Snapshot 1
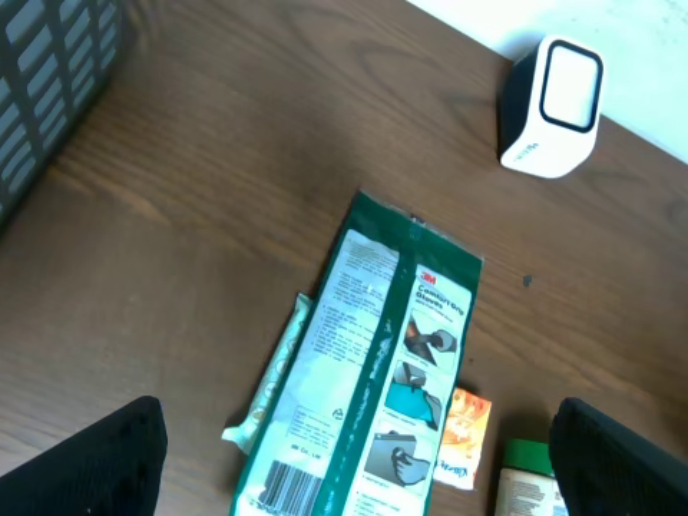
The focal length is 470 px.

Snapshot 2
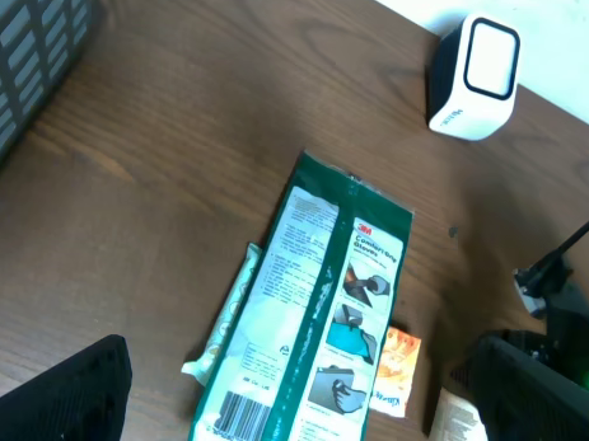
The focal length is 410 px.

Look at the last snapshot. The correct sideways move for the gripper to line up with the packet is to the left.
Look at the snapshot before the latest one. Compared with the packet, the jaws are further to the right in the image.
